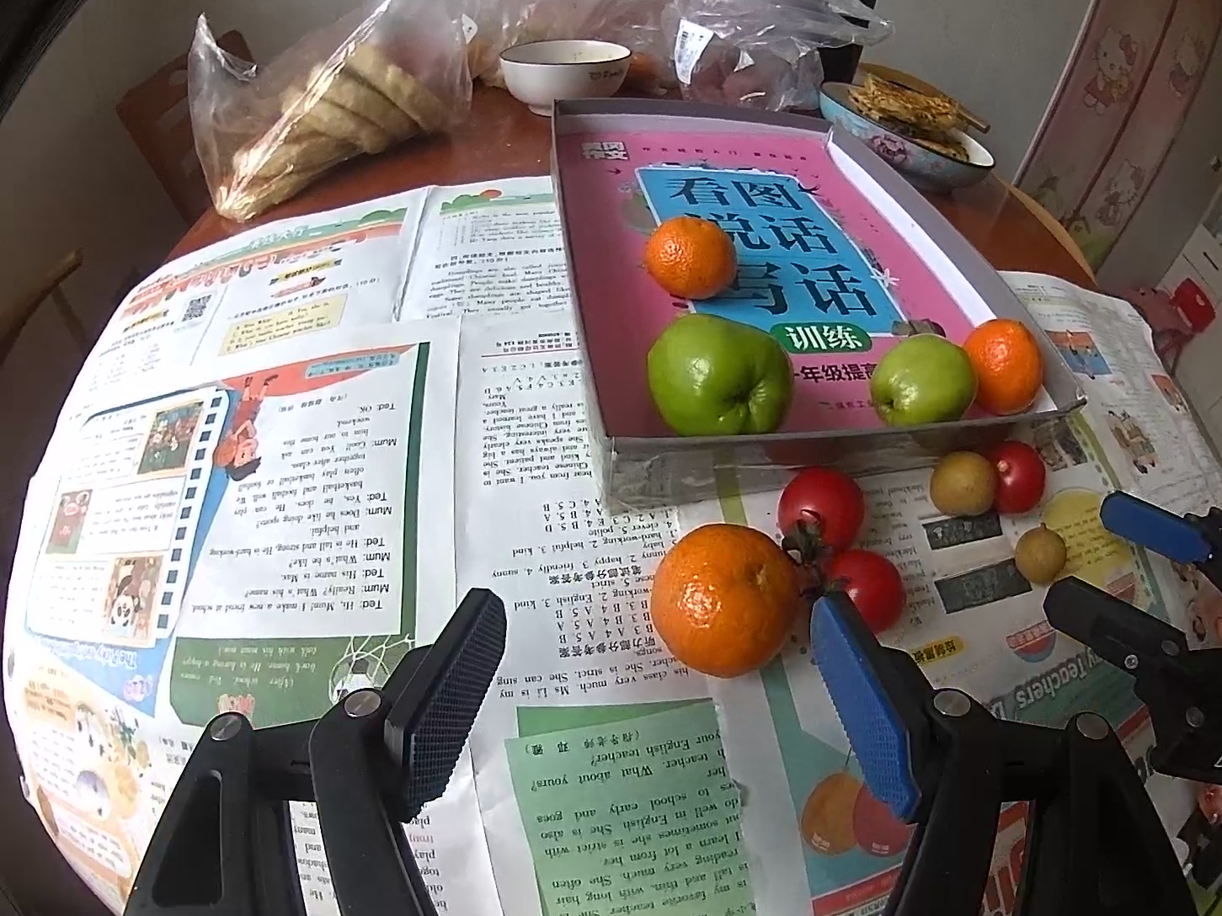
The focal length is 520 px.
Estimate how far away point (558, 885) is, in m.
0.105
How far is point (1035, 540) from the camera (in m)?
0.168
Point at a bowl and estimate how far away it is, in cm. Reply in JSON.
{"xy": [540, 73], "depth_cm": 31.6}
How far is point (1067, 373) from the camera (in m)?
0.195
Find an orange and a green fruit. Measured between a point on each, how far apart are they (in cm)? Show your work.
Orange: at (727, 601), depth ≈ 12.5 cm
Green fruit: at (717, 377), depth ≈ 14.2 cm
Difference in the image plane ≈ 5.8 cm
Depth difference = 14.2 − 12.5 = 1.7 cm
Straight-line distance = √(difference in the image plane² + depth difference²) = √(5.8² + 1.7²) = 6.0 cm
